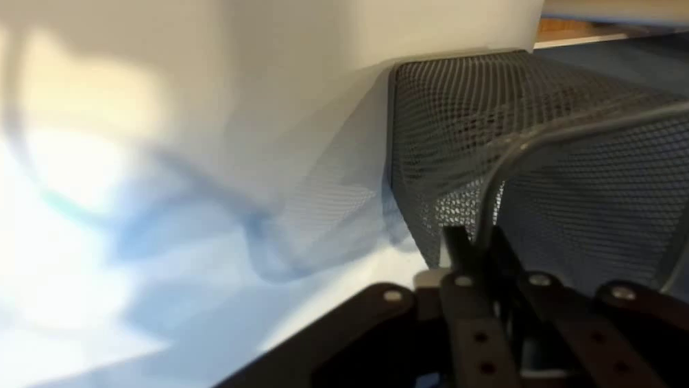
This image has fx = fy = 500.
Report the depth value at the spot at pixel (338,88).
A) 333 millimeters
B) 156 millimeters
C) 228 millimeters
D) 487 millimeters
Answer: C
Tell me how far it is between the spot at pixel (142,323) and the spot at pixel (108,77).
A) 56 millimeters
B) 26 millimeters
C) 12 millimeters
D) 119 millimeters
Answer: D
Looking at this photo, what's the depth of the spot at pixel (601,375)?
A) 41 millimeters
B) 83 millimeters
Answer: B
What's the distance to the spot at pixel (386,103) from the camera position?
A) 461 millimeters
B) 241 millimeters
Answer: B
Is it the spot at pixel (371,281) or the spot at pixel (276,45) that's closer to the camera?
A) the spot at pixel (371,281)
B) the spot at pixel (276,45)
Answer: B
